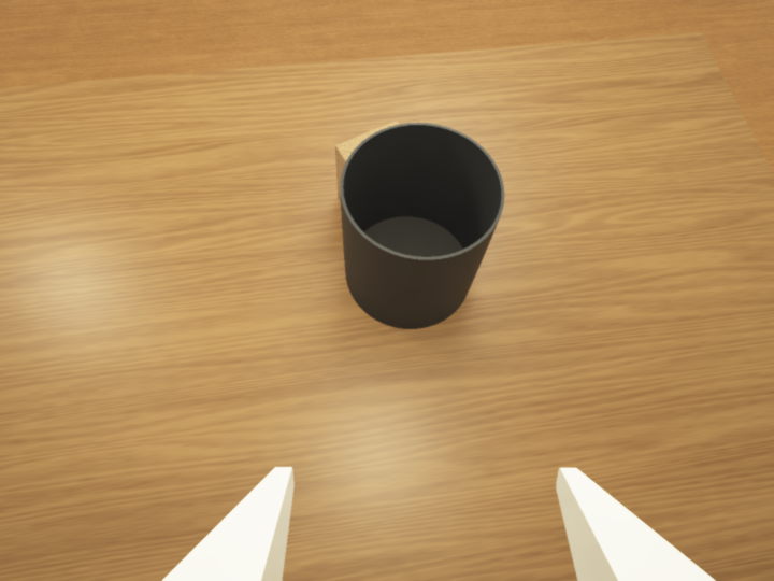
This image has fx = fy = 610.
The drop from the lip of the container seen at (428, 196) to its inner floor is 12.4 cm.
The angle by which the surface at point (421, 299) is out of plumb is 1 deg.
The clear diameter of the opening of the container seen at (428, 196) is 11.2 cm.
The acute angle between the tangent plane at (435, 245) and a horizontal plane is 0 deg.
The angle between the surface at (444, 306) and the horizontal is 89 deg.
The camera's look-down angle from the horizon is 64 deg.
